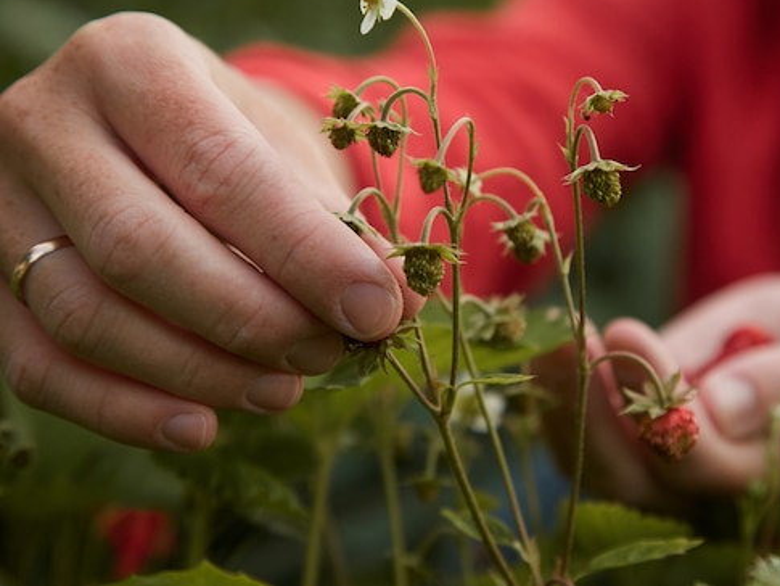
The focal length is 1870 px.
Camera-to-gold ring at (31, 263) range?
16.2 inches
